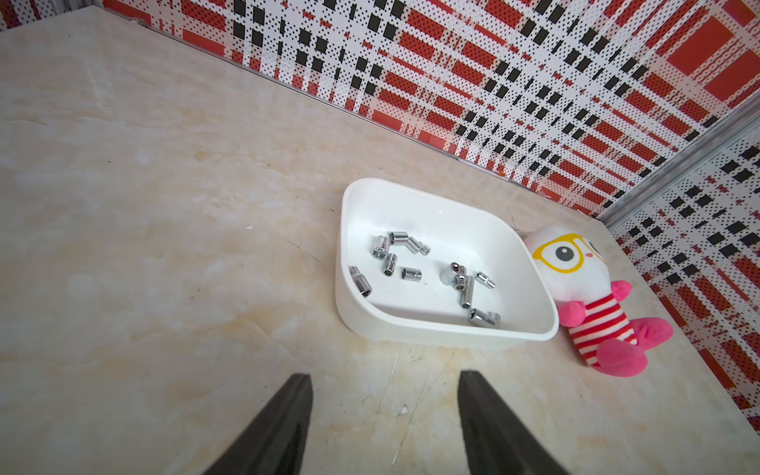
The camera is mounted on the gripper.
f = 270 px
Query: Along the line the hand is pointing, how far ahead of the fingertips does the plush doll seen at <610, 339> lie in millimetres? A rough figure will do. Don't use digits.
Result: one hundred seventy-one millimetres
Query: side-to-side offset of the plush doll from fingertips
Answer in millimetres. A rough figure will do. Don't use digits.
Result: two hundred seventy-five millimetres to the right
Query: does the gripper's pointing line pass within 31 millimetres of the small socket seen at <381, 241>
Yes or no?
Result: no
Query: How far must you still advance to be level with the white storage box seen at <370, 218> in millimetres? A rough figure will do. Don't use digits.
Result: two hundred forty-six millimetres
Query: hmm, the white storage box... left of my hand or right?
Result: left
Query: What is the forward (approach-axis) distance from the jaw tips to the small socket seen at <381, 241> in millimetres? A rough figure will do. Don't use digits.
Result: two hundred sixteen millimetres
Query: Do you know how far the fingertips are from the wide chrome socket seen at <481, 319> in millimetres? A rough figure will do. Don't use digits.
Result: two hundred forty-eight millimetres
